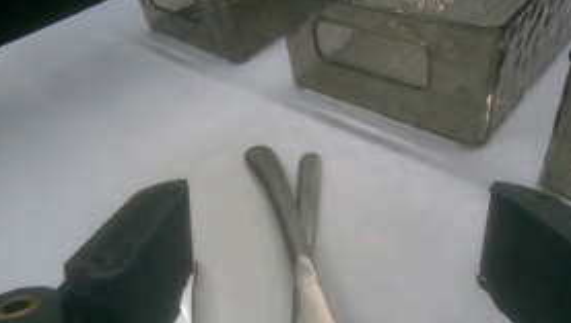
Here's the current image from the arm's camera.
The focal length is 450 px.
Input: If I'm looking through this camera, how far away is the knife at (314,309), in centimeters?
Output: Around 19 centimeters.
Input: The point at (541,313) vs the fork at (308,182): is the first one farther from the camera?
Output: no
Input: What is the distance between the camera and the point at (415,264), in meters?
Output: Around 0.21 meters.
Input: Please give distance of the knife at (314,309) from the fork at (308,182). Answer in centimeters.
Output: 9 centimeters or so.
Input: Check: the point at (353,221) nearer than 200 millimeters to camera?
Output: no
